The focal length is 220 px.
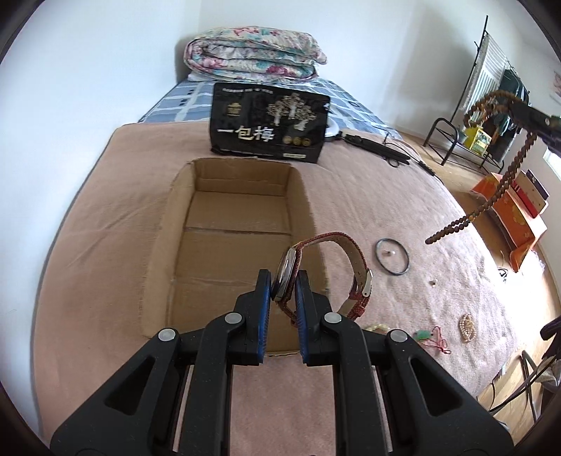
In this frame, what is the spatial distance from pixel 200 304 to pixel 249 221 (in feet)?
0.466

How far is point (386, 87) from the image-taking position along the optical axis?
1489mm

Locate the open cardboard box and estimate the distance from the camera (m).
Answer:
(182,210), 0.287 m

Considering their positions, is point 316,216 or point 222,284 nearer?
point 222,284

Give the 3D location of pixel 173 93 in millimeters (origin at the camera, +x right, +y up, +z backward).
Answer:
(-478, 571, -757)

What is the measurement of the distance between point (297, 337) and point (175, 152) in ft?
1.399

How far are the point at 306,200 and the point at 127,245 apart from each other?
262mm

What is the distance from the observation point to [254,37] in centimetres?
76.1

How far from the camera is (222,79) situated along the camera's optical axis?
0.920m

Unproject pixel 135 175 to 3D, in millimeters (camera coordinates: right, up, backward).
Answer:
(-285, 91, -350)

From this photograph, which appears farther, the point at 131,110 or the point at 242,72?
the point at 242,72

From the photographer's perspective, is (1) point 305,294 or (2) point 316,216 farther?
(2) point 316,216

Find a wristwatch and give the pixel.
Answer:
[326, 274]

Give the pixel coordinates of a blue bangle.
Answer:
[392,255]

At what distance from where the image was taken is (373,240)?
34.0cm

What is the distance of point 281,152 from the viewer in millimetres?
434

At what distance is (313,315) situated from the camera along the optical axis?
0.266 ft

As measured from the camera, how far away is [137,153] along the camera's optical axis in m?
0.398

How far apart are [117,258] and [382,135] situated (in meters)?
0.820

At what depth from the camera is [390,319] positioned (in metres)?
0.249
